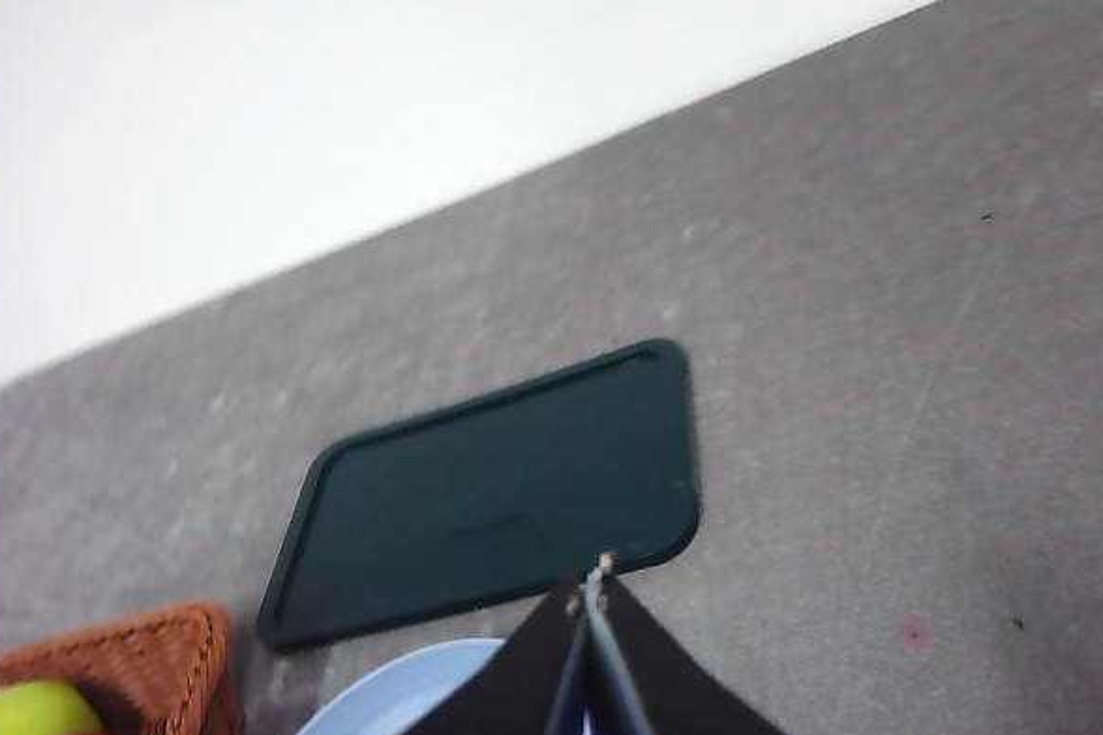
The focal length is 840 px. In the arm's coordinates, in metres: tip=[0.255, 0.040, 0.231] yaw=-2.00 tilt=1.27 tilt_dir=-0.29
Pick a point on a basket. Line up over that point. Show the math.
Basket: pixel (151, 672)
Where the gripper would land: below the picture
Offset right in the picture: about -0.332 m
Offset up in the picture: about 0.189 m
Picture right, in the arm's axes = (cos(yaw), sin(yaw)) = (cos(-2.00), sin(-2.00)) = (-0.416, -0.909)
Picture up, in the arm's axes = (-sin(yaw), cos(yaw)) = (0.909, -0.416)
Move = offset right * picture right + offset up * picture up = -0.332 * (-0.416, -0.909) + 0.189 * (0.909, -0.416) = (0.310, 0.223) m
Target = tip + move = (0.255, 0.040) + (0.310, 0.223) = (0.565, 0.263) m
Length of the move = sqrt(0.310^2 + 0.223^2) = 0.382 m
Lined up before the move (within 0.02 m)? 0.382 >= 0.02, so no
